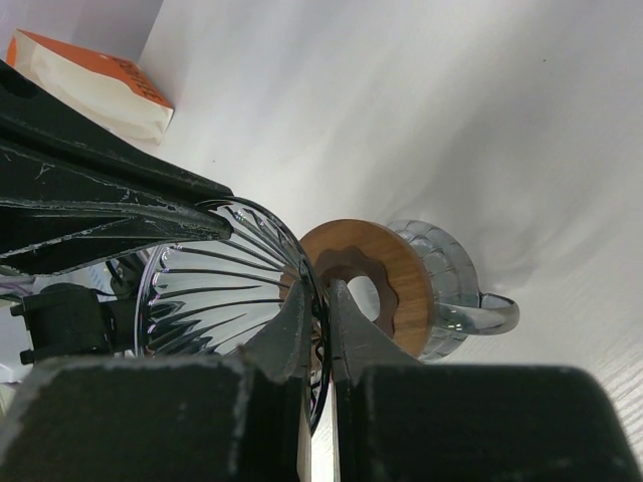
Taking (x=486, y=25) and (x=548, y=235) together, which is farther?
(x=486, y=25)

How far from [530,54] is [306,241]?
201 millimetres

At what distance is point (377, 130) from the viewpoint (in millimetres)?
333

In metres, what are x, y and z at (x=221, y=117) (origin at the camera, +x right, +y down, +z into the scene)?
(-0.118, -0.142, 0.441)

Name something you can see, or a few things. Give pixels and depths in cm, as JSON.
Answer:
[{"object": "cone", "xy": [211, 290], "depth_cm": 18.7}, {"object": "collar", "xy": [393, 276], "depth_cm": 21.3}]

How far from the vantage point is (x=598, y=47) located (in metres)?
0.245

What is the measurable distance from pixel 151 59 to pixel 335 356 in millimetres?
564

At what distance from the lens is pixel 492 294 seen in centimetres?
25.4

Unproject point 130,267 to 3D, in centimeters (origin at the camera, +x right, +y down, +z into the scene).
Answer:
(-25.9, 3.1, 51.7)

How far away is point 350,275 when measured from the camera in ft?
0.779

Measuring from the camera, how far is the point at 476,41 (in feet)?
0.940

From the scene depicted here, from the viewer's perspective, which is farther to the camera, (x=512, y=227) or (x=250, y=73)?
(x=250, y=73)

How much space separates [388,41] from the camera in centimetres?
32.6

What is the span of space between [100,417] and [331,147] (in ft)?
1.127

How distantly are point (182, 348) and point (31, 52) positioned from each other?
44.1 centimetres

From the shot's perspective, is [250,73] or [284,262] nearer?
[284,262]

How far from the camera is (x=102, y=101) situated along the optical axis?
0.463m

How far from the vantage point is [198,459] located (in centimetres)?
3.0
